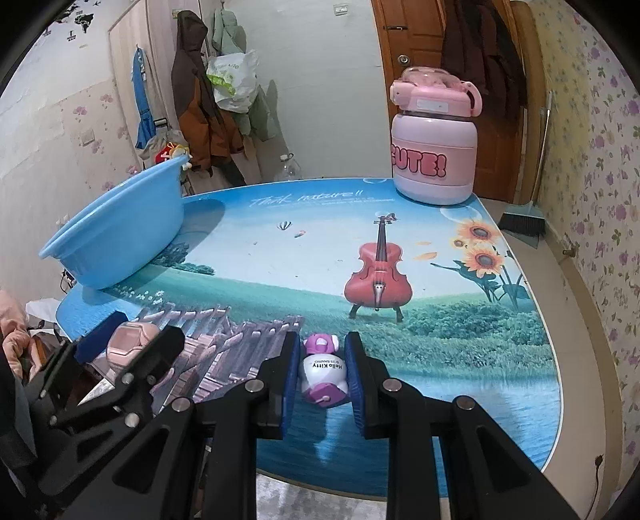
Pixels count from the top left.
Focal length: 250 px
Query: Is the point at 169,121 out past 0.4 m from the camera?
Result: Yes.
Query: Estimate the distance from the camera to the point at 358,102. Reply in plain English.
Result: 1.224 m, roughly.
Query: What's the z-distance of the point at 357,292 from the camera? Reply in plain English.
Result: That's 0.164 m.
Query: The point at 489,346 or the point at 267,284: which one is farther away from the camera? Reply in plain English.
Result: Looks like the point at 267,284.
